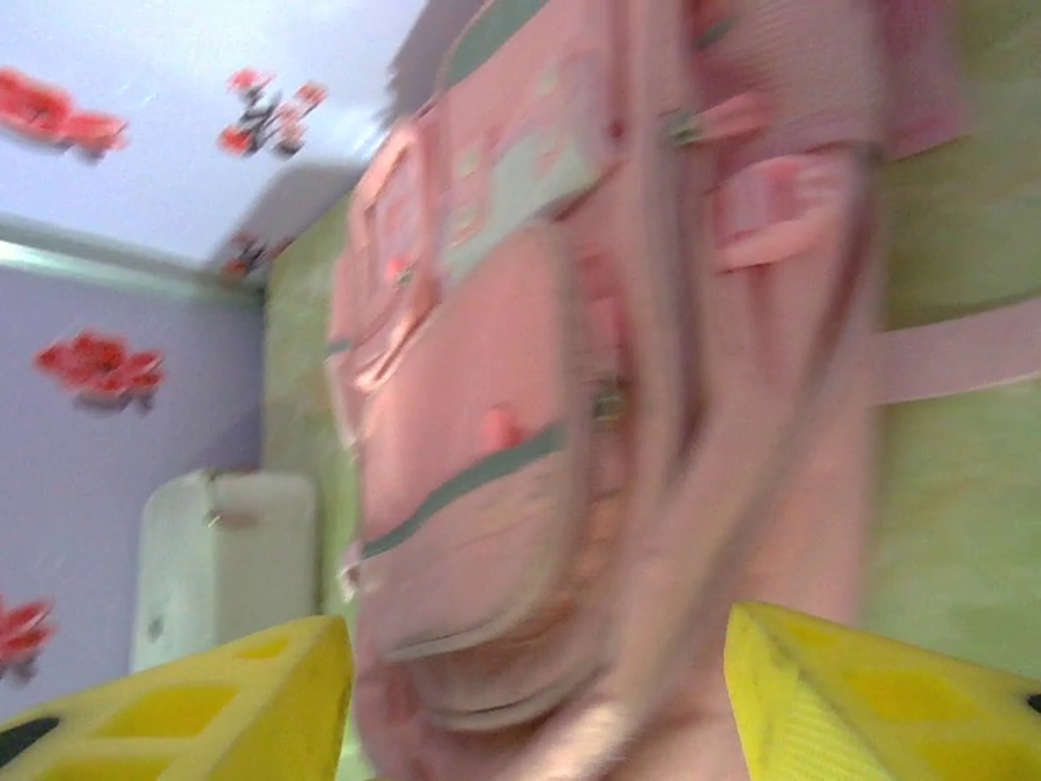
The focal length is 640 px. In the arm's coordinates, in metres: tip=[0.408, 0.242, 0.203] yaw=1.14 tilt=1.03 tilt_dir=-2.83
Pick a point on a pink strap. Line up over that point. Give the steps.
Pink strap: at (970, 353)
Going straight down, the gripper lands at: (953, 583)
Error right in the picture ≈ 0.019 m
Error up in the picture ≈ 0.077 m
Picture right, in the arm's axes = (cos(yaw), sin(yaw)) = (cos(1.14), sin(1.14)) = (0.418, 0.909)
Picture up, in the arm's axes = (-sin(yaw), cos(yaw)) = (-0.909, 0.418)
Move = error right * picture right + error up * picture up = 0.019 * (0.418, 0.909) + 0.077 * (-0.909, 0.418) = (-0.062, 0.049) m
Target = tip + move = (0.408, 0.242) + (-0.062, 0.049) = (0.346, 0.291) m
Length of the move = sqrt((-0.062)^2 + 0.049^2) = 0.079 m
Lined up before moving (within 0.02 m)? 0.079 >= 0.02, so no
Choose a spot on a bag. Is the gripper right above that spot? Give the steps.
Bag: at (605, 285)
Going straight down, the gripper lands at: (953, 583)
Error right in the picture ≈ -0.052 m
Error up in the picture ≈ 0.097 m
Picture right, in the arm's axes = (cos(yaw), sin(yaw)) = (cos(1.14), sin(1.14)) = (0.418, 0.909)
Picture up, in the arm's axes = (-sin(yaw), cos(yaw)) = (-0.909, 0.418)
Move = error right * picture right + error up * picture up = -0.052 * (0.418, 0.909) + 0.097 * (-0.909, 0.418) = (-0.110, -0.007) m
Target = tip + move = (0.408, 0.242) + (-0.110, -0.007) = (0.298, 0.235) m
Length of the move = sqrt((-0.110)^2 + (-0.007)^2) = 0.110 m
Lined up (within 0.02 m)? 0.110 >= 0.02, so no
